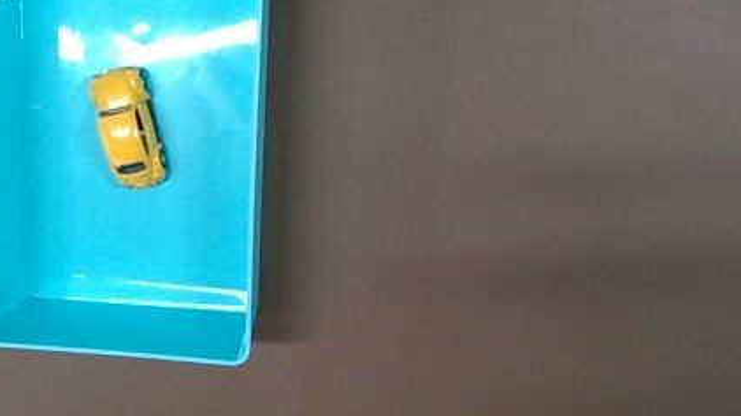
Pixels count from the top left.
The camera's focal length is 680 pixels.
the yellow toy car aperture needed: 0.045 m.
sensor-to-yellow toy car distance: 0.587 m.
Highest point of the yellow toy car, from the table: 0.027 m.
